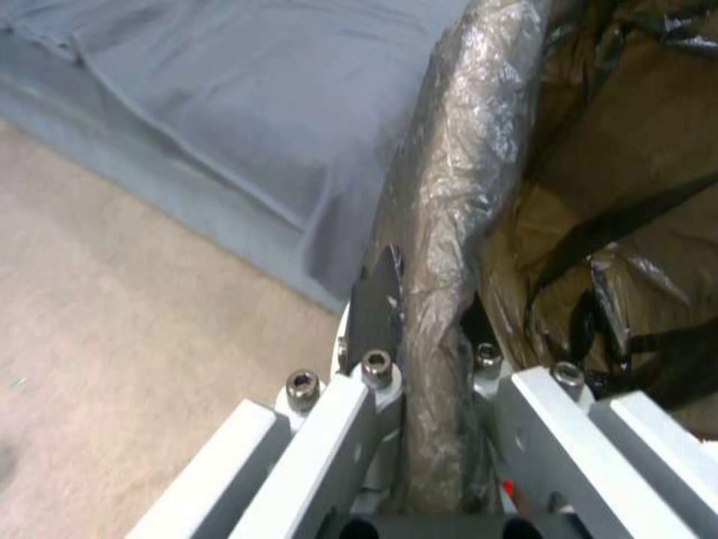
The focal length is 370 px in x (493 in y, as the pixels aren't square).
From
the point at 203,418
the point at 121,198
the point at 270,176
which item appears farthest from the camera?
the point at 121,198

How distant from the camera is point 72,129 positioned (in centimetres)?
80.1

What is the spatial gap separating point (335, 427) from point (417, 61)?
0.543 m

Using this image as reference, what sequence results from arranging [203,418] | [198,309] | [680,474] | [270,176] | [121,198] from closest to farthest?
1. [680,474]
2. [270,176]
3. [203,418]
4. [198,309]
5. [121,198]

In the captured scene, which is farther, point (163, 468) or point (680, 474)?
point (163, 468)

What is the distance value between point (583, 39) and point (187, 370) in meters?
0.615

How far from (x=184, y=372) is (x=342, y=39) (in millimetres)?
481

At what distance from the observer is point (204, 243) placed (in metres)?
0.775

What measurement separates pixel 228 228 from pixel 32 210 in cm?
55.6

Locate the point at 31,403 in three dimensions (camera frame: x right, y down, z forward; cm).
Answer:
(-52.4, 15.0, 58.8)

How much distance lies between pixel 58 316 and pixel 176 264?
0.706ft

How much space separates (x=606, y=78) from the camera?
0.650 ft

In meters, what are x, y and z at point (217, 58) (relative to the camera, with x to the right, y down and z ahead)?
(-0.218, -0.253, 0.564)

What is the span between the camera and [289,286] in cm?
70.1

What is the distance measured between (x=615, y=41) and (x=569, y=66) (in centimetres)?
2.1

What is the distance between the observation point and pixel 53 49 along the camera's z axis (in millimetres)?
611

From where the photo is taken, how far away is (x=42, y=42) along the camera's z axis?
62.3 centimetres

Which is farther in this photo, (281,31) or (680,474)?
(281,31)

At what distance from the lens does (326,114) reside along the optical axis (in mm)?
466

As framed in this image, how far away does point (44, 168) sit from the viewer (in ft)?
3.160

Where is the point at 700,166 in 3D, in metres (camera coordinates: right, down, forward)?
(0.187, -0.046, 0.202)

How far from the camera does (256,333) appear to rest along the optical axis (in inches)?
25.43

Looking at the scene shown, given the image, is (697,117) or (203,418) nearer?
(697,117)
